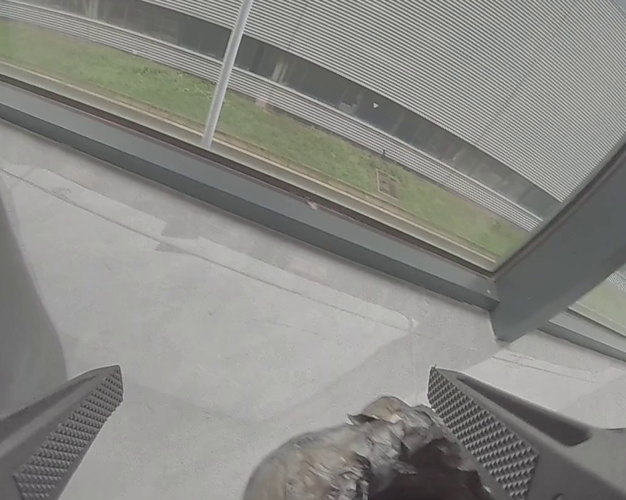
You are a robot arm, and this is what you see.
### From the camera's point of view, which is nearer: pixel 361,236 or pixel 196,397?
pixel 196,397

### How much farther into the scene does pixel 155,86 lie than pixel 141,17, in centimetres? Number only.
9.5

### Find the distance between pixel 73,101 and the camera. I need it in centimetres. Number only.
51.6

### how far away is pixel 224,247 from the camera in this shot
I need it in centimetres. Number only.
55.7

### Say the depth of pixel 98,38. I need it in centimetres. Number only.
43.4

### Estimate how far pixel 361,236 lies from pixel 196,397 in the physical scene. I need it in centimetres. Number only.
44.0

